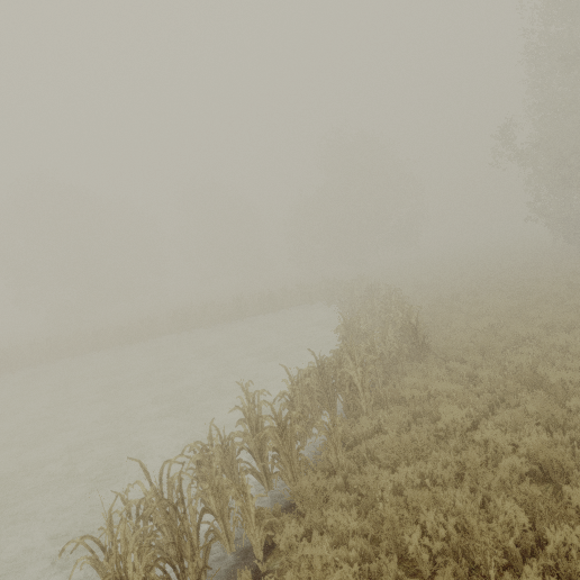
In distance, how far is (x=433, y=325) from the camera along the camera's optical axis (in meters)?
15.6

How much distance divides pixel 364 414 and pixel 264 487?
3067mm

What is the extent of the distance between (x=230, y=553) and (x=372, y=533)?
247cm

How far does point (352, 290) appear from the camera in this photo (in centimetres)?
2334

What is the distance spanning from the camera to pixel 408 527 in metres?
5.38

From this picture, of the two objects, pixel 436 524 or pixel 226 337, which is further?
pixel 226 337

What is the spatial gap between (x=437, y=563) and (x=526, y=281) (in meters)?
19.6

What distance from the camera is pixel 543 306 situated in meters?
14.1

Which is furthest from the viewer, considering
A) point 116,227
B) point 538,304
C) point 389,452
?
point 116,227

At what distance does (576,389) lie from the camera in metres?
7.82

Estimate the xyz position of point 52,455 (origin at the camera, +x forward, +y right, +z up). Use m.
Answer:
(12.76, -7.62, -5.29)

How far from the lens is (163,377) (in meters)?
19.1

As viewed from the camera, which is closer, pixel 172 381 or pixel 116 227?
pixel 172 381

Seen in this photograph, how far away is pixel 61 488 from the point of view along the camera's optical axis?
10.5 metres

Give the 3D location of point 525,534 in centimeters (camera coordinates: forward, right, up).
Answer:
(490, 321, -329)

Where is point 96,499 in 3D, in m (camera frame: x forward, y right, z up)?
(9.49, -4.61, -5.00)

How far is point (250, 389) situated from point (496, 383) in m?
9.04

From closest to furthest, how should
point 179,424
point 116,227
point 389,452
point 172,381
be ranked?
1. point 389,452
2. point 179,424
3. point 172,381
4. point 116,227

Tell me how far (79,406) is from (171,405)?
16.9 ft

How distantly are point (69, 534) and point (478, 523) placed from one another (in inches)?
321

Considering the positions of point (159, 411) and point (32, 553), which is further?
point (159, 411)
